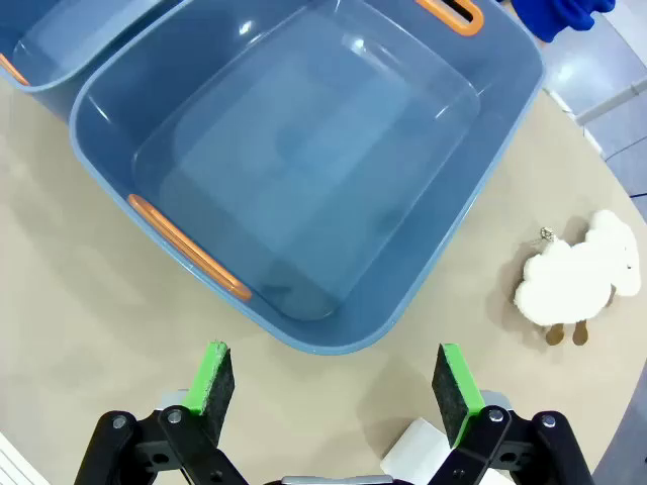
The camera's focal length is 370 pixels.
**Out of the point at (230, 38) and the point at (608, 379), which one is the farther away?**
The point at (608, 379).

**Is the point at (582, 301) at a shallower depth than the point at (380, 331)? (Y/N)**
N.

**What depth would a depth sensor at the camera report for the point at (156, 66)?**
About 7.7 in.

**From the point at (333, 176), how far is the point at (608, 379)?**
About 14.0 in.

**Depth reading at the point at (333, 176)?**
About 10.4 in.

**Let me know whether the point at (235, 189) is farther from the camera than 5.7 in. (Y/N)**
Y.

